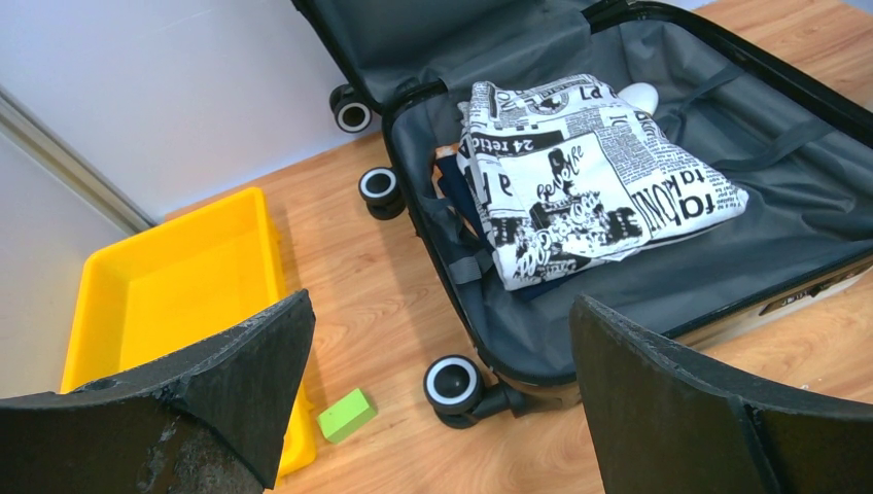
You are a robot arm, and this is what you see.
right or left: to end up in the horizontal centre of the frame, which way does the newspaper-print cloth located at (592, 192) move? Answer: left
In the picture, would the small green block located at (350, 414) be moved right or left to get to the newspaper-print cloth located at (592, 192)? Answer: right
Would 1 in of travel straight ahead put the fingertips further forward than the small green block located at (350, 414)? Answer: no
